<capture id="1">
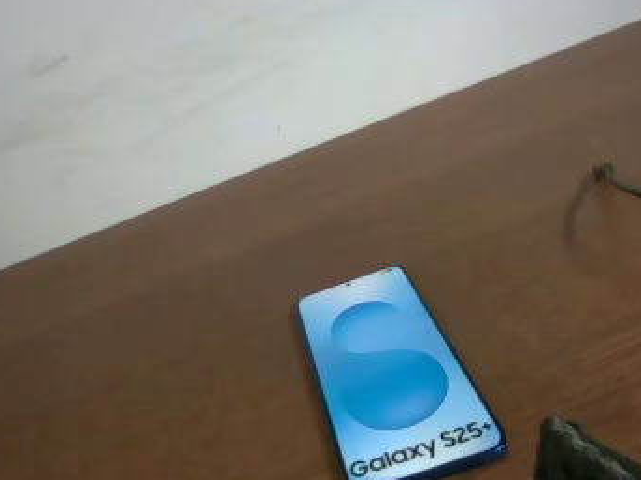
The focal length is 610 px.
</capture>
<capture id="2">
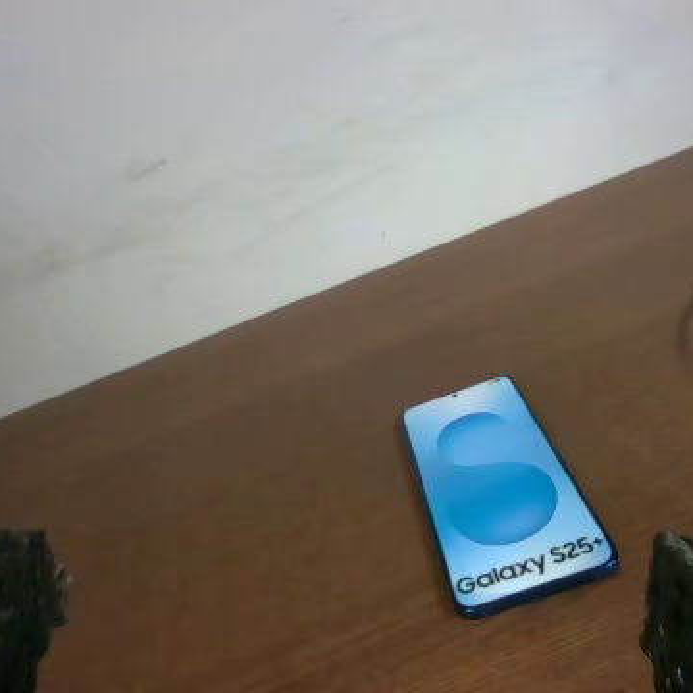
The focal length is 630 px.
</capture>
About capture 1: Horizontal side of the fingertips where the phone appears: right
